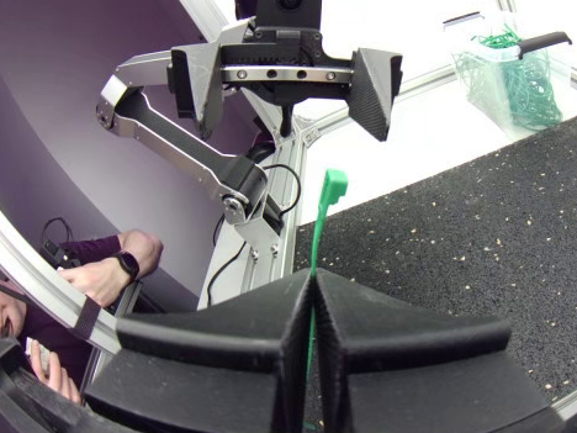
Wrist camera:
Q1. depth of pixel [315, 77]
Answer in a sentence.
A1. It's roughly 0.167 meters from the lens.

Q2. What is the true 3D distance from pixel [416, 59] to pixel [545, 98]? Answer in a sentence.
A2. My estimate is 0.404 meters.

Q3. Pixel [438, 83]: less than 0.28 meters from camera? Return a boolean.
A3. false

